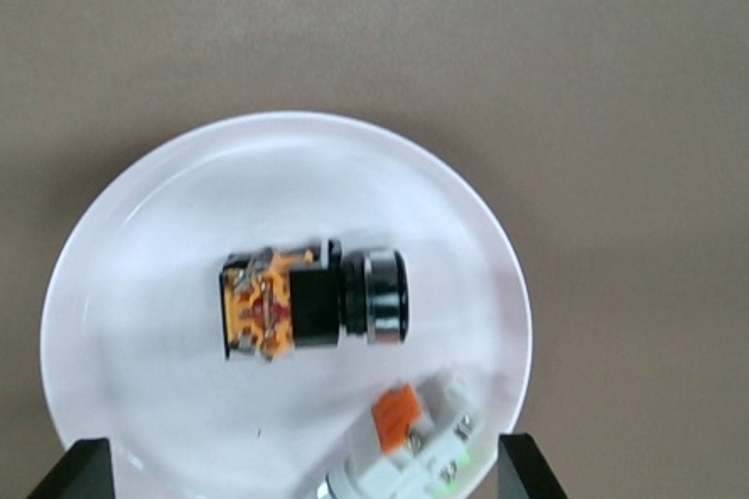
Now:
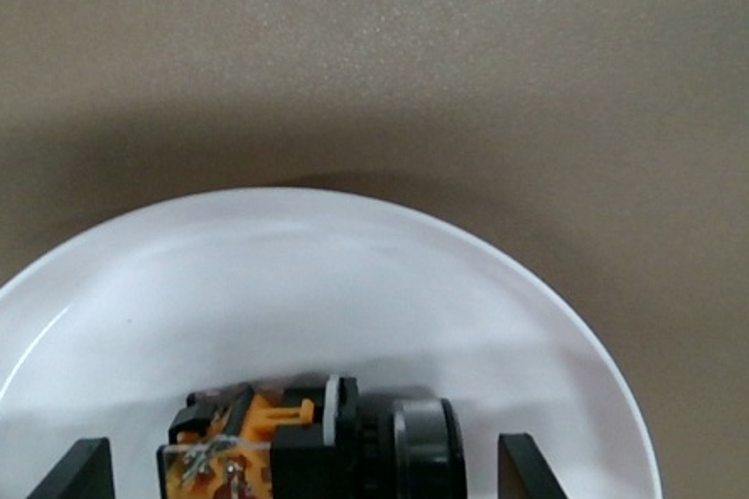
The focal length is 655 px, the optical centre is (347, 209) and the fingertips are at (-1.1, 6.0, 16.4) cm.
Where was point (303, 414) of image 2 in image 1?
[306, 258]
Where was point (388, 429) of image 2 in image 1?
[360, 267]
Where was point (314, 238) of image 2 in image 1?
[314, 149]
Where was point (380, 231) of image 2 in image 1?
[359, 145]
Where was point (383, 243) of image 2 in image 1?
[361, 153]
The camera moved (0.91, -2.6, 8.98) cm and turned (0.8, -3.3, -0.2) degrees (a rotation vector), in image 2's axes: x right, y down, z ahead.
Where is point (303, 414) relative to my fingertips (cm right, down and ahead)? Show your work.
Match in image 1: (306, 258)
Lens distortion: small
Corrected for the turn = (306, 258) rotated by (-0.8, 3.3, 0.2) degrees = (344, 267)
Parallax in y = 267 - 414 = -147 px
Pixels from centre = 267 - 209 = 58 px
Depth = (focal length * move down - pixels from centre * move ahead) / parallax = (655 * (-2.6) - 58 * 8.98) / (-147) = (-1703 - 520.84) / (-147) = -2223.84 / (-147) = 15.1 cm
Right of the camera = (x - centre x) * depth / focal length = (303 - 347) * 15.1 / 655 = -1.0 cm
Down from the camera = (y - centre y) * depth / focal length = (414 - 209) * 15.1 / 655 = 4.7 cm
From the fingertips = (right, down, depth) - fingertips = (-1.0, 4.7, 15.1) - (-1.1, 6.0, 16.4) = (0.1, -1.3, -1.3) cm
Between the fingers? maybe
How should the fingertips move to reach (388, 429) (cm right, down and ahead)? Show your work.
Match in image 1: (360, 267)
Lens distortion: small
Corrected for the turn = (360, 267) rotated by (-0.8, 3.3, 0.2) degrees = (398, 277)
Parallax in y = 277 - 429 = -152 px
Pixels from centre = 277 - 209 = 68 px
Depth = (focal length * move down - pixels from centre * move ahead) / parallax = (655 * (-2.6) - 68 * 8.98) / (-152) = (-1703 - 610.64) / (-152) = -2313.64 / (-152) = 15.2 cm
Right of the camera = (x - centre x) * depth / focal length = (388 - 347) * 15.2 / 655 = 1.0 cm
Down from the camera = (y - centre y) * depth / focal length = (429 - 209) * 15.2 / 655 = 5.1 cm
From the fingertips = (right, down, depth) - fingertips = (1.0, 5.1, 15.2) - (-1.1, 6.0, 16.4) = (2.1, -0.9, -1.2) cm
Between the fingers? maybe
